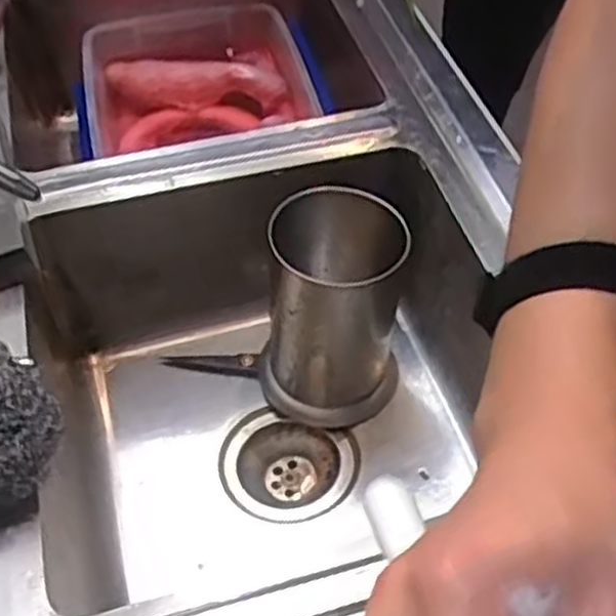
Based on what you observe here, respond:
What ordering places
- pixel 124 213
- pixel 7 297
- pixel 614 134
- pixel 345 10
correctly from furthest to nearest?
pixel 345 10, pixel 124 213, pixel 7 297, pixel 614 134

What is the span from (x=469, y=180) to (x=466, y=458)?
21.5 cm

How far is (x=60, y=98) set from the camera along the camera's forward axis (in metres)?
0.932

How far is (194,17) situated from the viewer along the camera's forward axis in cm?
89.1

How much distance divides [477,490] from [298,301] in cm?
31.7

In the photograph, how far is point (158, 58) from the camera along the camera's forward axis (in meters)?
0.897

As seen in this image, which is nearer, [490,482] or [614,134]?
[490,482]

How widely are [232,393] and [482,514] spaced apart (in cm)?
47.7

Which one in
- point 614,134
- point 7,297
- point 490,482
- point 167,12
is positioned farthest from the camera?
point 167,12

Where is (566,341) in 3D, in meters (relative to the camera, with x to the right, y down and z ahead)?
(0.091, 0.012, 0.273)

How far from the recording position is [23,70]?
869mm

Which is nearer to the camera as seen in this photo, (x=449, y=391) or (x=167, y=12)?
(x=449, y=391)

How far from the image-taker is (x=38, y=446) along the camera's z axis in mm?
412

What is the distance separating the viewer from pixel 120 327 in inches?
27.32

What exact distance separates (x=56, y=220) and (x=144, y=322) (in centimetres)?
13.2

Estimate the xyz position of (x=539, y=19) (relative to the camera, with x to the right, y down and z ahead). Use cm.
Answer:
(37.6, -46.0, 130.5)

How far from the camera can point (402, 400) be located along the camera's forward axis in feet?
2.135

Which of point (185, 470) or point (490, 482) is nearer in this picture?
point (490, 482)

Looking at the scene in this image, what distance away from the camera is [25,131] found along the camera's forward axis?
2.980 ft

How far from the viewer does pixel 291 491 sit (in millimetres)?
637

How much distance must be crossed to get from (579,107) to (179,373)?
450 millimetres

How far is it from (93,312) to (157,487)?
0.825 feet

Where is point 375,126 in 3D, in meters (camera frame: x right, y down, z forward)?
(0.055, -0.143, 0.645)
